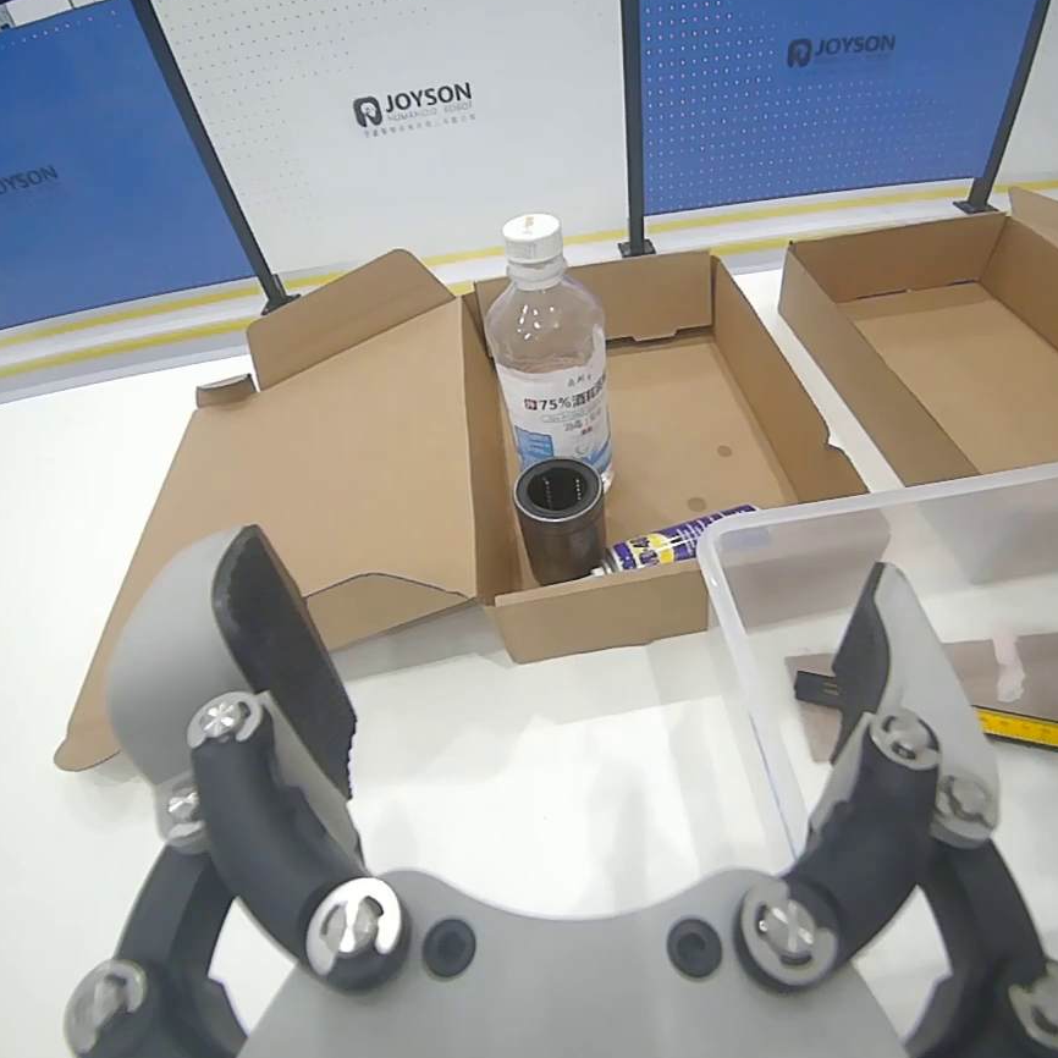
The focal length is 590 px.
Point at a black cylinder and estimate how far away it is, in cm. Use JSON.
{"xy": [560, 518], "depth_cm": 31.6}
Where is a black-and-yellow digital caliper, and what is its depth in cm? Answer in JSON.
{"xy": [1037, 725], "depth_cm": 28.4}
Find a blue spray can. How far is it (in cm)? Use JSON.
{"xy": [670, 545], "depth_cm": 33.0}
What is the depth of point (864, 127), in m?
2.133
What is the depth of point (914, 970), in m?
0.235
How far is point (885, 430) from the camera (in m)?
0.405
